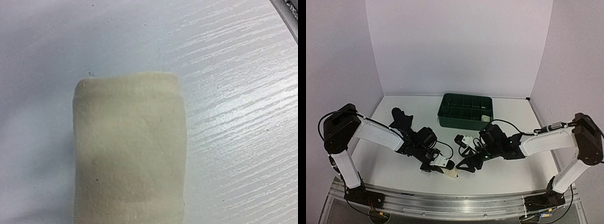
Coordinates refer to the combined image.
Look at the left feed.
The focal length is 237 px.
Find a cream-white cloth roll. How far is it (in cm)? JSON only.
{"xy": [129, 175], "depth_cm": 6.9}
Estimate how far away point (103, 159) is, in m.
0.07
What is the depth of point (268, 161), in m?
0.10
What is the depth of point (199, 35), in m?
0.11
